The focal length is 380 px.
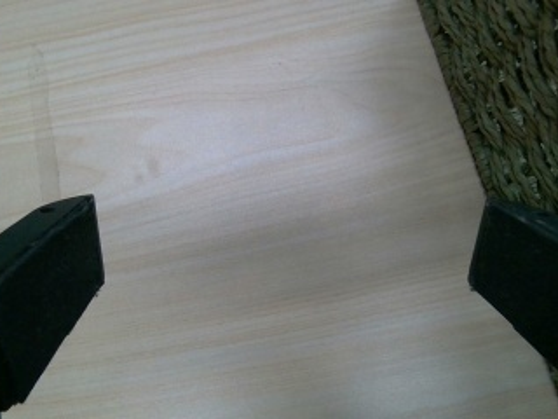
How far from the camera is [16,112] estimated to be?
0.182 m

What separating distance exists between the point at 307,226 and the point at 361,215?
2.5 centimetres

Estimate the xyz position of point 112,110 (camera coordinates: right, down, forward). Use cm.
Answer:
(-8.3, -4.9, 18.3)

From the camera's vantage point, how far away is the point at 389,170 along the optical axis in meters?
0.179

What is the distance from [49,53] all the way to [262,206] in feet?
0.454

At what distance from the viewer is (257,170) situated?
0.178 m

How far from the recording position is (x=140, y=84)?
0.186m

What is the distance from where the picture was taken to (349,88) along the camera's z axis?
18.7 cm

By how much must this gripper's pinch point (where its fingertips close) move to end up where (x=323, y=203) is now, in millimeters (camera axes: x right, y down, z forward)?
(16, -9, 63)

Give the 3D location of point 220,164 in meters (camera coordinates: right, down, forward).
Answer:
(-0.028, -0.021, 0.178)

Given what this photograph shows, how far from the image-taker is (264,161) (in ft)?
0.587

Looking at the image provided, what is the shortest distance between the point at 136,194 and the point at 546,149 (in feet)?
0.546

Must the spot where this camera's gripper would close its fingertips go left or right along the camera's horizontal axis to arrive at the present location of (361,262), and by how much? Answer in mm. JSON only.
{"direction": "right", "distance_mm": 32}

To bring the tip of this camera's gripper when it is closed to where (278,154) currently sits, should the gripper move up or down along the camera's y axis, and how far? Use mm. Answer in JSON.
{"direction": "up", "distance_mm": 33}

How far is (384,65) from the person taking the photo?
0.190 metres

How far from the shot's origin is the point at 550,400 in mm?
160

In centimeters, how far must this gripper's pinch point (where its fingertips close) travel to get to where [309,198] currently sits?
6.5

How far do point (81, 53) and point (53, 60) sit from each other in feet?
0.049

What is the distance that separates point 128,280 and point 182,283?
0.025m

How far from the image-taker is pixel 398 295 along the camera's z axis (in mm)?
168

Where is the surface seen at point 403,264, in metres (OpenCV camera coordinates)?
(0.055, 0.024, 0.171)

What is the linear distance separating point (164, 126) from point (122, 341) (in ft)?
0.332
